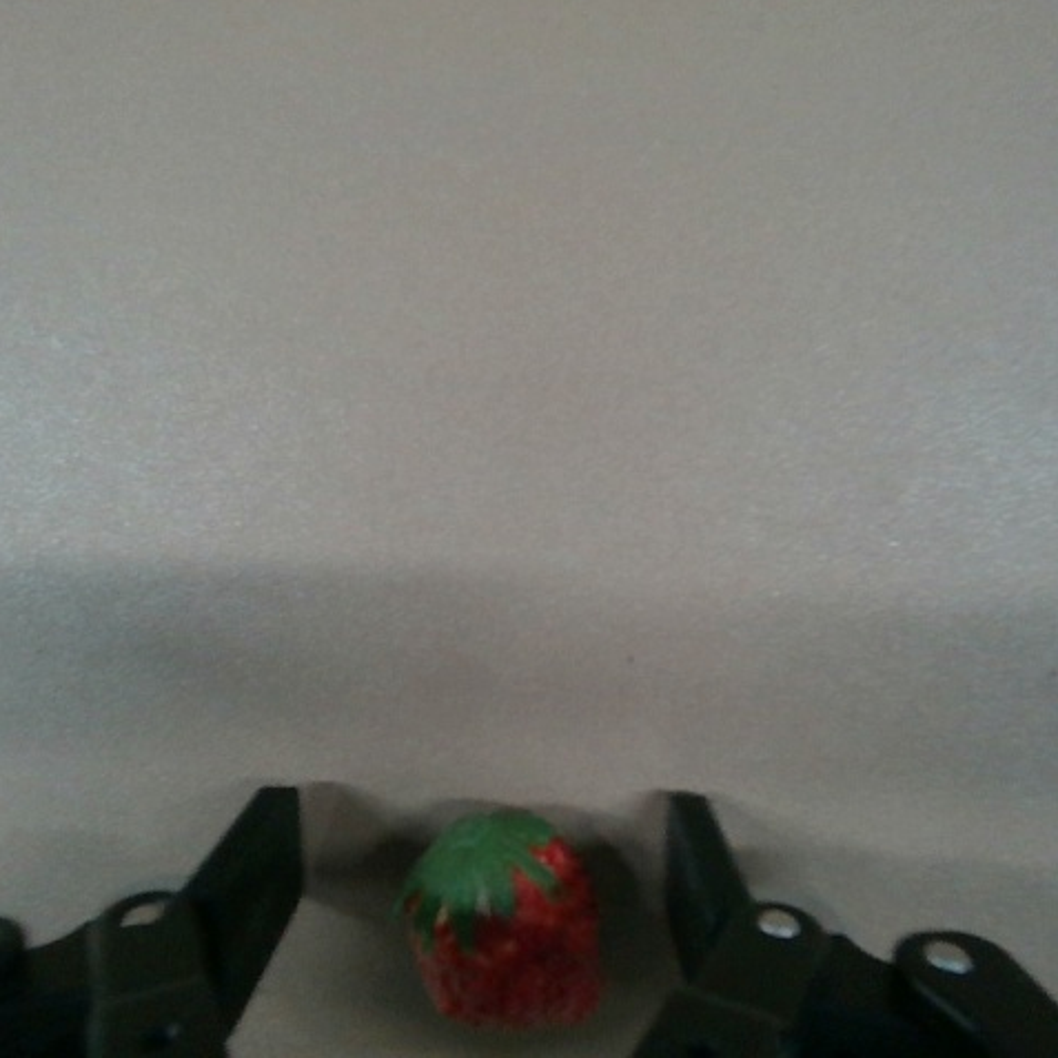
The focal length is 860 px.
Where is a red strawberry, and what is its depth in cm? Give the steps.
Pixel: (500, 903)
Edge pixels: (409, 924), (598, 915)
Size in the image = √((598 − 409)² + (924 − 915)²) = 189 px
Actual size ≈ 3.0 cm
Distance from the camera = focal length × actual size / size in the image = 860 × 3.0 / 189 = 13.7 cm
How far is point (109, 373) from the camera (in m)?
0.160
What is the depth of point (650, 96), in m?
0.154
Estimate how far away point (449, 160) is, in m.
0.157
